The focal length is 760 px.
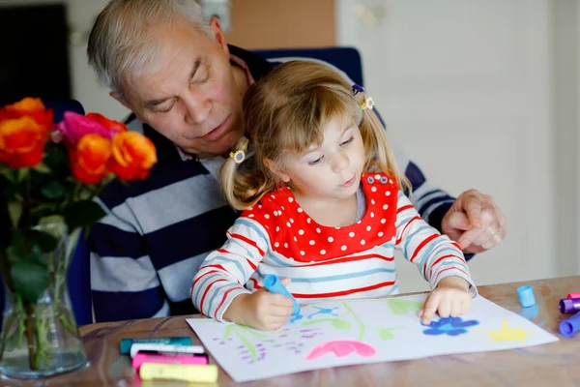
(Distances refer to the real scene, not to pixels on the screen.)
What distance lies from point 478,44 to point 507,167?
1.80 feet

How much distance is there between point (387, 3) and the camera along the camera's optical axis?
10.3 ft

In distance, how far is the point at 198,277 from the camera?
3.93ft

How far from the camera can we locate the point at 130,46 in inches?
55.9

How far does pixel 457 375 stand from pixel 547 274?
2695 mm

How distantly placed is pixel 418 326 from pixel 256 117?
1.63 ft

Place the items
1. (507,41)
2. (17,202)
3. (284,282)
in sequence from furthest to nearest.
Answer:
(507,41) → (284,282) → (17,202)

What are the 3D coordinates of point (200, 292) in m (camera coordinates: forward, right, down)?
(1.16, -0.14, 0.15)

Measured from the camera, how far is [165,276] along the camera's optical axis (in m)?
1.57

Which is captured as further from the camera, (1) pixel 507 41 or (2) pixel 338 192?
(1) pixel 507 41

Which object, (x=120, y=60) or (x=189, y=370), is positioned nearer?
(x=189, y=370)

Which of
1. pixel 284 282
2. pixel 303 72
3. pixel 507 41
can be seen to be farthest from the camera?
pixel 507 41

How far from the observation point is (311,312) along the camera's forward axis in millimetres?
1101

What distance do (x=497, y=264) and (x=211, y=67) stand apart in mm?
2213

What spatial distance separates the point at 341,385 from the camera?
0.86 metres

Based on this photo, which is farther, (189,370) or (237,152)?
(237,152)

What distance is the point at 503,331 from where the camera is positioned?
3.28 feet

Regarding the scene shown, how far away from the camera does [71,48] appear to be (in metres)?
3.09

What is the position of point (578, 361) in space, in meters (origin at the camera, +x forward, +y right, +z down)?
(0.90, 0.34, 0.20)

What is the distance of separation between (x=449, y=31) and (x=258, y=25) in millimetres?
805

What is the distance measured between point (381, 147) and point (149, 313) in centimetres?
60

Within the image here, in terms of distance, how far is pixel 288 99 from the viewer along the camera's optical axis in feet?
4.23

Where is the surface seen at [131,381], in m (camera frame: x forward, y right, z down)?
(0.90, -0.19, 0.22)
